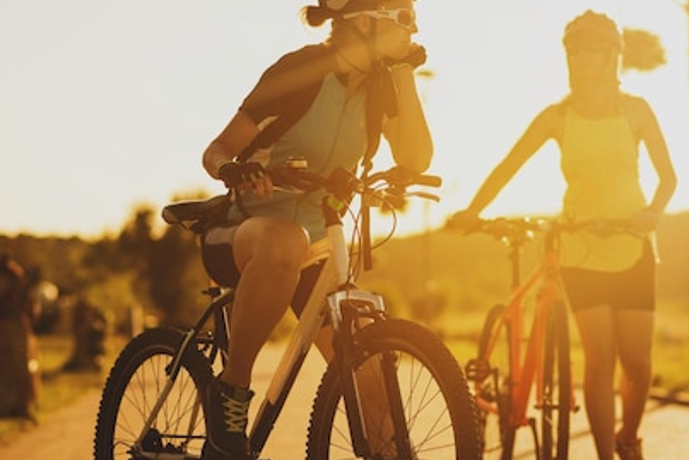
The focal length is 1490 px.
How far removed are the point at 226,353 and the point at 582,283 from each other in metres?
2.59

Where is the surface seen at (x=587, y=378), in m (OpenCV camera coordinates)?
(1.18, 0.72, 7.19)

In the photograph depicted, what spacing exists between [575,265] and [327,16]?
8.74 ft

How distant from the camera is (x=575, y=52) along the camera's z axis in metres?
7.21

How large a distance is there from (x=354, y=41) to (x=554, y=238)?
2615mm

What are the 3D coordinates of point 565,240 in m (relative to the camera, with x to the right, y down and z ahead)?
(1.08, 0.05, 7.28)

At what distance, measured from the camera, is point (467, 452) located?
13.9 feet

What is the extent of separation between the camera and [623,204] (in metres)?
7.19

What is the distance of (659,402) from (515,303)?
31.7ft

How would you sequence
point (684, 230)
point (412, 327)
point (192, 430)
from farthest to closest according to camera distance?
point (684, 230), point (192, 430), point (412, 327)

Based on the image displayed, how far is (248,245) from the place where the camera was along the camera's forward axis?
16.0 feet

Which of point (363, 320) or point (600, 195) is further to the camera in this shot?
point (600, 195)

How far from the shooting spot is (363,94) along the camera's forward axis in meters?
5.00

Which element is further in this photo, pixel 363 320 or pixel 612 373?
pixel 612 373

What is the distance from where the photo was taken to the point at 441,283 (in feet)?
252

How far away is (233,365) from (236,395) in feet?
0.38

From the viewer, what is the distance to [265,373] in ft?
85.7

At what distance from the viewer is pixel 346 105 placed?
4.97m

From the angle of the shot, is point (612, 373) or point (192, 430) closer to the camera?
point (192, 430)

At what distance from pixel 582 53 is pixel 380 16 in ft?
8.23

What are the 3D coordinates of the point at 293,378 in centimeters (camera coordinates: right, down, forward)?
(-17, 48, 484)

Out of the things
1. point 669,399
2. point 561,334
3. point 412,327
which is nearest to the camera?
point 412,327

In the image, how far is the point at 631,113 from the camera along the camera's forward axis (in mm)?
7307
